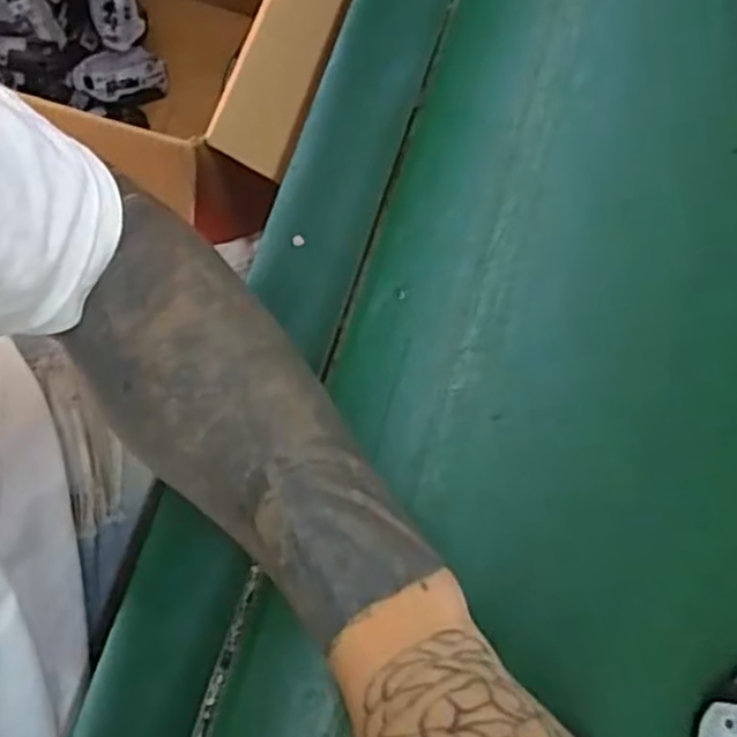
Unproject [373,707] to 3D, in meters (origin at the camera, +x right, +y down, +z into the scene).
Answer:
(0.000, 0.110, 0.279)

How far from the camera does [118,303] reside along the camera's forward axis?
0.314 m

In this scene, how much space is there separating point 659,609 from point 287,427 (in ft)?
0.618

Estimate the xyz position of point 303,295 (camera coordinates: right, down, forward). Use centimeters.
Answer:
(-3.4, -3.8, 39.2)

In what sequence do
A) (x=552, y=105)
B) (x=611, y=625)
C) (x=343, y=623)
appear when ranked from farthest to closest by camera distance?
(x=552, y=105) > (x=611, y=625) > (x=343, y=623)

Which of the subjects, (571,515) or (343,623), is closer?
(343,623)

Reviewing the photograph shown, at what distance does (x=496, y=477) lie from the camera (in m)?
0.386

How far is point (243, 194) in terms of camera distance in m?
0.543

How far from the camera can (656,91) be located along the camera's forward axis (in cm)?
42.4

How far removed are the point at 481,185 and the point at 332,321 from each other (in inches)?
4.17

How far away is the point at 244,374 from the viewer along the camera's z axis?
1.015 feet

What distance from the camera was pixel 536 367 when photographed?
1.298 ft

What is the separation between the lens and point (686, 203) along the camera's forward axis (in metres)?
0.414

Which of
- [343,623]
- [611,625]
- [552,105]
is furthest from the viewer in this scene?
[552,105]

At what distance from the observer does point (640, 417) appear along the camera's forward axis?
1.298 ft

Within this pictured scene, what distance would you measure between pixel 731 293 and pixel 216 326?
0.844ft

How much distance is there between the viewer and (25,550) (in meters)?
0.454

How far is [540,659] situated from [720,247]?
0.708ft

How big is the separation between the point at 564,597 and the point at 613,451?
0.231 feet

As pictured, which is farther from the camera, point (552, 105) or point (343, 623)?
point (552, 105)

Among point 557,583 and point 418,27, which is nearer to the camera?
point 557,583

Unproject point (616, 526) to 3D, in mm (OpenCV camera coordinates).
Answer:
(110, 68, 386)

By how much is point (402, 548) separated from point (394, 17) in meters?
0.284
